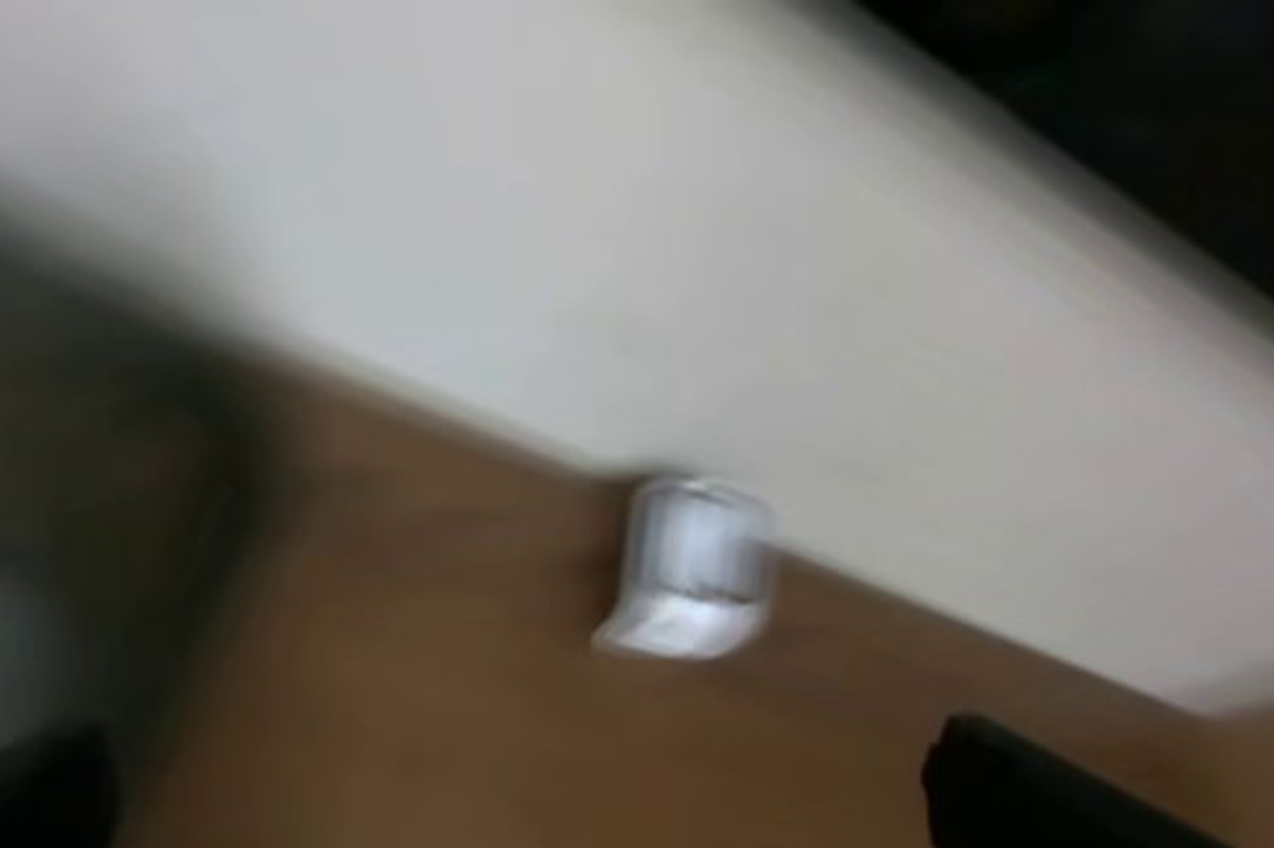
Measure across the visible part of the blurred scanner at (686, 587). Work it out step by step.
Actual size ≈ 14.0 cm
Endpoints: (678, 657), (700, 478)
Size in the image = √((700 - 678)² + (657 - 478)²) = 180 px
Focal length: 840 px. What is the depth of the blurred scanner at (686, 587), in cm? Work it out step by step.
Depth = focal length · actual size / size in the image = 840 · 14.0 / 180 = 65.3 cm
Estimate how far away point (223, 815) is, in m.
0.472
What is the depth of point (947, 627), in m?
0.876
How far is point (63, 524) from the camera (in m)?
0.499
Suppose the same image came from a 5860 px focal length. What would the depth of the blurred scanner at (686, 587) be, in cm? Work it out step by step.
Depth = focal length · actual size / size in the image = 5860 · 14.0 / 180 = 455.8 cm
